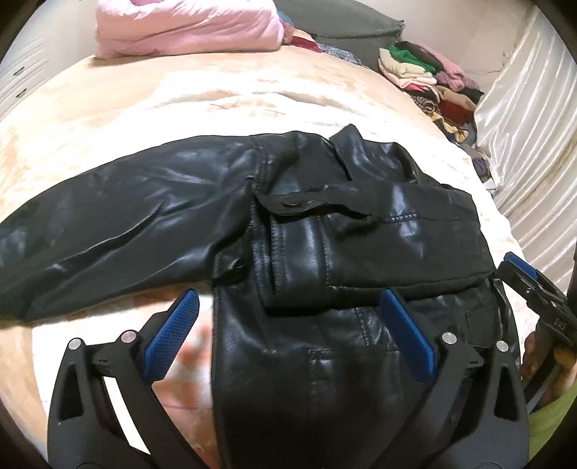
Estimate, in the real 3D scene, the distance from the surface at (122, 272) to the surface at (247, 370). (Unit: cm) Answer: 10.8
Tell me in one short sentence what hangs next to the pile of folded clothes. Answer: A pale, shiny curtain hangs next to the pile of folded clothes.
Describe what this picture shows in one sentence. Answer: A black leather jacket lies spread out on a bed with a pale cover, with black and blue gripper jaws in the foreground.
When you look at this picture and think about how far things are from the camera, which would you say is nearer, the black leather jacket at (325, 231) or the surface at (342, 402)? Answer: surface at (342, 402)
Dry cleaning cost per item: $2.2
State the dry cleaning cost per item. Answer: $2.2 per item
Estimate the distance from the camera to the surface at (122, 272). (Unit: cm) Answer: 12.2
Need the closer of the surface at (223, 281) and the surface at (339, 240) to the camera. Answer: surface at (223, 281)
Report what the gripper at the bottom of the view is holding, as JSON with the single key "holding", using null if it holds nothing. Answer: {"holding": null}
